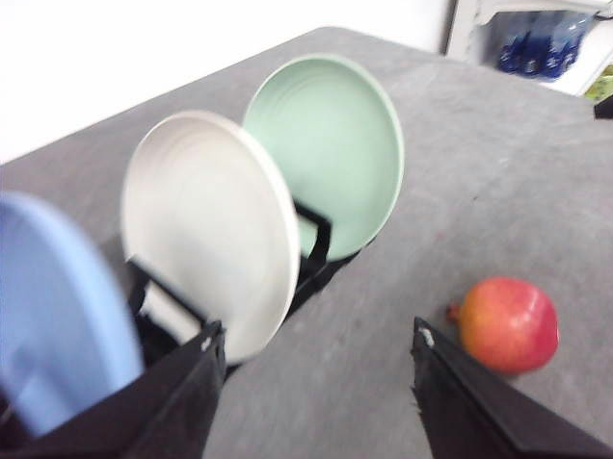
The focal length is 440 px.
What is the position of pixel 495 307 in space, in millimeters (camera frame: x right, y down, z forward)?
(156, 64, 357)

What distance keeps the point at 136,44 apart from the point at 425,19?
1.003 m

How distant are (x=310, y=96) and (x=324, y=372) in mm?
278

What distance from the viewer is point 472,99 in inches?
30.14

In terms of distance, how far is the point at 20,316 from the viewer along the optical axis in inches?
14.21

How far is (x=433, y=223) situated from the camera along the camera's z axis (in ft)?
1.749

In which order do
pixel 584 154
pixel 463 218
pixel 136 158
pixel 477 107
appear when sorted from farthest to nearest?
pixel 477 107 > pixel 584 154 > pixel 463 218 > pixel 136 158

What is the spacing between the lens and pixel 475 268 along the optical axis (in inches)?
18.85

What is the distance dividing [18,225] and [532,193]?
564 millimetres

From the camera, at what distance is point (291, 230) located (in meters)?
0.330

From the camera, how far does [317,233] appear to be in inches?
17.32

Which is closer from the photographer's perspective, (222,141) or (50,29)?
(222,141)

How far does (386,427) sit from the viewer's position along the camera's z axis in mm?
355

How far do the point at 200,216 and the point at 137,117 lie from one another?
0.400m

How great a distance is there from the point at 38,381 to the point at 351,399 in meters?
0.249

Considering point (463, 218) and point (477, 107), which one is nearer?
point (463, 218)

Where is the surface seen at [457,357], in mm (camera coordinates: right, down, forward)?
(35, 30, 102)

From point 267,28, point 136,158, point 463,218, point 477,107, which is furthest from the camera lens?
point 267,28

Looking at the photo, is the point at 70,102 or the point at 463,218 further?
the point at 70,102

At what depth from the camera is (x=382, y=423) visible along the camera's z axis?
0.358 meters

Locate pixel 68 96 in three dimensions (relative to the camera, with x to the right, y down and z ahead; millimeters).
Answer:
(-347, -195, 654)

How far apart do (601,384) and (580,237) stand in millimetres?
195

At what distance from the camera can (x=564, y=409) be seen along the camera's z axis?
0.363 metres
